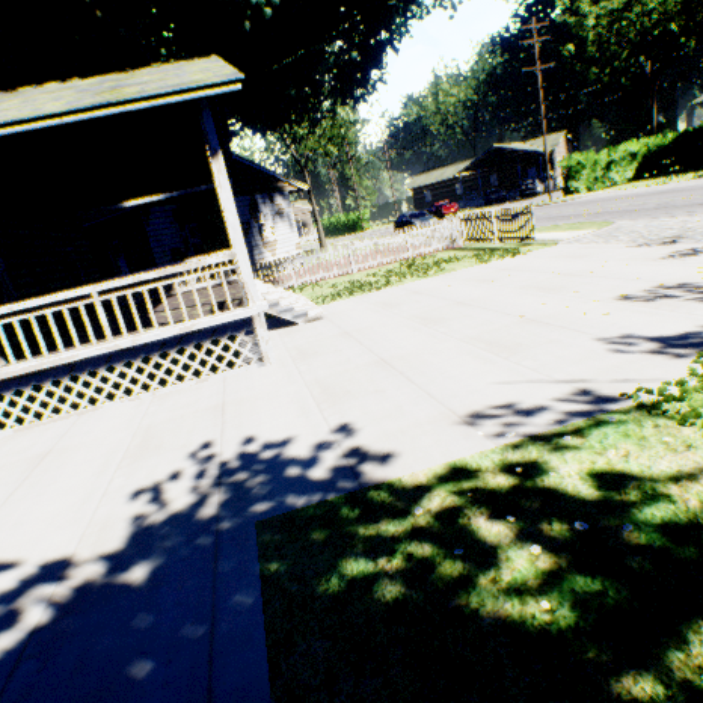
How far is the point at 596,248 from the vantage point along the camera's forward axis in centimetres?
1314

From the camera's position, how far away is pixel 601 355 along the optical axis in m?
5.87

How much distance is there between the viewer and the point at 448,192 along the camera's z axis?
71215 millimetres

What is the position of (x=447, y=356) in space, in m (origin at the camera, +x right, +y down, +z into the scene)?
(1.35, 0.08, 7.00)

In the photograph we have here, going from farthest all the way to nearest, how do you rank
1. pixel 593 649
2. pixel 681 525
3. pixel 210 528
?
1. pixel 210 528
2. pixel 681 525
3. pixel 593 649

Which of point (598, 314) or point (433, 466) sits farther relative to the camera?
point (598, 314)

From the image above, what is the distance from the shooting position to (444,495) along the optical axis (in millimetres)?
3768

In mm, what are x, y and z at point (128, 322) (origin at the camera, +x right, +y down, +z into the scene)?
(-5430, -706, 11426)

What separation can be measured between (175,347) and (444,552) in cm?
640

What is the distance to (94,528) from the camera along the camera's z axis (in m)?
4.31

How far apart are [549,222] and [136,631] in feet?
75.8

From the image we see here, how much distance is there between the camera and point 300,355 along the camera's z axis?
884 cm

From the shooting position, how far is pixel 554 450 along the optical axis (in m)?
4.08

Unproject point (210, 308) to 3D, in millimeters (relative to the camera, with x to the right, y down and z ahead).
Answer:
(-3123, -936, 10436)

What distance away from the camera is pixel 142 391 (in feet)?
27.1

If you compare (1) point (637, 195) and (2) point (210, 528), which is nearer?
(2) point (210, 528)

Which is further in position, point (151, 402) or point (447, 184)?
point (447, 184)

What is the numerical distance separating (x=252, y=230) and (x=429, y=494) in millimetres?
23409

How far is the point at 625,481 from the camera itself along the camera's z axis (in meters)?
3.51

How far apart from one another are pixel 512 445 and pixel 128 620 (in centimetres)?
323

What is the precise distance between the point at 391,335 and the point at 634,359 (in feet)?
13.4

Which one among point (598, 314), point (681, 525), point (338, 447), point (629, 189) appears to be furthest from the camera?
point (629, 189)

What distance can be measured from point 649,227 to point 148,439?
572 inches
